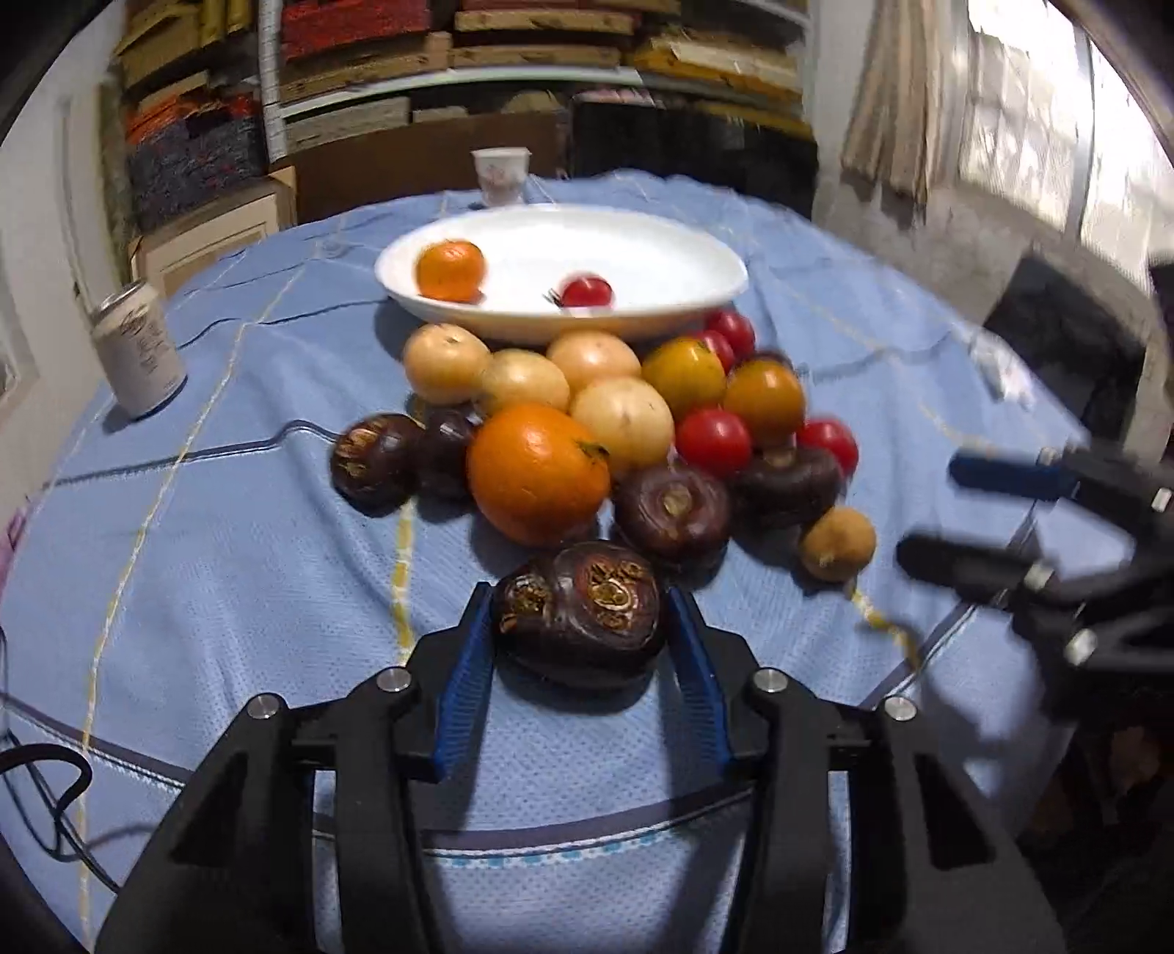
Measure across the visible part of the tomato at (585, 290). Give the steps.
True size ≈ 3.2 cm
Endpoints: (555, 290), (613, 290)
Size in pixels = 613 − 555 = 58 px
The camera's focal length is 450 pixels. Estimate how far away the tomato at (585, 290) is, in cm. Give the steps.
Distance from the camera = focal length × true size / size in pixels = 450 × 3.2 / 58 = 24.8 cm
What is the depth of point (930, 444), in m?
0.20
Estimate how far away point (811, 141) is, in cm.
119.0
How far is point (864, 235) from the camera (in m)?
1.28
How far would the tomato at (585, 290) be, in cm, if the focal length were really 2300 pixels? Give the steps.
Distance from the camera = focal length × true size / size in pixels = 2300 × 3.2 / 58 = 126.9 cm
